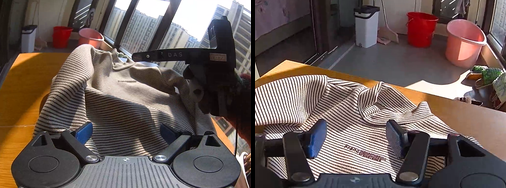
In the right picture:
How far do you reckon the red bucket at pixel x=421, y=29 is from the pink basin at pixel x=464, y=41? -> 50 cm.
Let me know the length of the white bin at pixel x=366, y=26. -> 44 cm.
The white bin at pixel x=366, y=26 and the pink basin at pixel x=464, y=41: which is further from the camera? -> The white bin.
